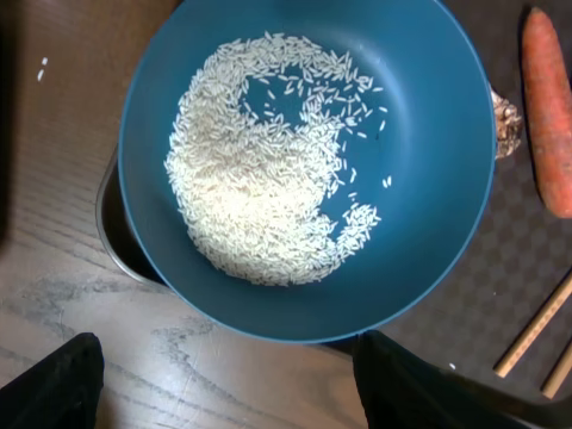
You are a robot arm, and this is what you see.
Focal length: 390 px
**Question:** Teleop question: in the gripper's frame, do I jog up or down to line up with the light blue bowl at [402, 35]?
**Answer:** Up.

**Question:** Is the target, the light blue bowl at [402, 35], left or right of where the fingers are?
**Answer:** Right.

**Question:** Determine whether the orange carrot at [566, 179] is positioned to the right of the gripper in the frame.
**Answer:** Yes.

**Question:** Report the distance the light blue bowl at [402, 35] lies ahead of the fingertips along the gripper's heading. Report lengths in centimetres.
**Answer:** 16.7 centimetres.

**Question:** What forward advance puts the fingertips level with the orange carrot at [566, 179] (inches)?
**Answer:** 6.3 inches.

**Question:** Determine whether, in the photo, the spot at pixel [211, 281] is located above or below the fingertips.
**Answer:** Above.

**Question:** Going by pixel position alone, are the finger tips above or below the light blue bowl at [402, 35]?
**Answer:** Below.

